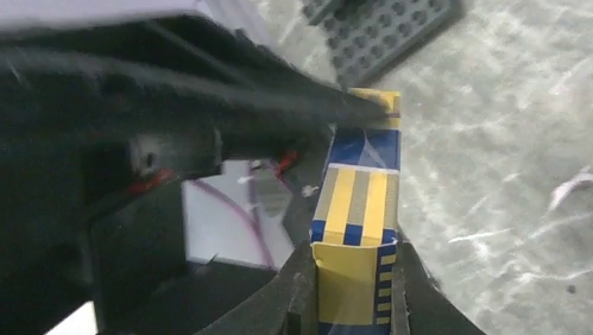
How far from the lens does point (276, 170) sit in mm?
524

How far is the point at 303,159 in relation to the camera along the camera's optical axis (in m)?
0.482

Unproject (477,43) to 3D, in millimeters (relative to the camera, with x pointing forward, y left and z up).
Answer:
(308, -112, 77)

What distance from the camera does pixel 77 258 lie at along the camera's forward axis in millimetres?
180

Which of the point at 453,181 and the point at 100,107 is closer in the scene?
the point at 100,107

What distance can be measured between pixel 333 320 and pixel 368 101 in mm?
70

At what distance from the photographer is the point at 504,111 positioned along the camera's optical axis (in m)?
0.291

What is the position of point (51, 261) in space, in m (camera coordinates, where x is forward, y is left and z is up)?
(0.177, 0.077, -0.030)

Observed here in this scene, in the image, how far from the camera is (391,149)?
0.489 feet

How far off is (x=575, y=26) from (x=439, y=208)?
0.472 feet

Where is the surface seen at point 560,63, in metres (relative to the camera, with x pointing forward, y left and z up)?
(0.258, -0.140, 0.056)

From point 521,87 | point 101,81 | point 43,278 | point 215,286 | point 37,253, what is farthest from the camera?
point 521,87

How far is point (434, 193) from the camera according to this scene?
1.127ft

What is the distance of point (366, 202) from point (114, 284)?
0.339 feet

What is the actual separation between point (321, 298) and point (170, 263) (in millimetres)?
129

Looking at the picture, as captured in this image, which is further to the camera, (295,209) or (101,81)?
(295,209)

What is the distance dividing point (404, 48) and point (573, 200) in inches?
6.16

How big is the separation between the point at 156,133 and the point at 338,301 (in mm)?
65

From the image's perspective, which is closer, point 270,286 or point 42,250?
point 270,286

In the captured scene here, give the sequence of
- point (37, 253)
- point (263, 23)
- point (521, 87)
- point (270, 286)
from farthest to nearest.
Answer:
point (263, 23) > point (521, 87) > point (37, 253) > point (270, 286)

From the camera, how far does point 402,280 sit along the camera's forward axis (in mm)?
104

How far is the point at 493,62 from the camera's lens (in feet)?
0.975

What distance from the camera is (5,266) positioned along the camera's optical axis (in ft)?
0.484
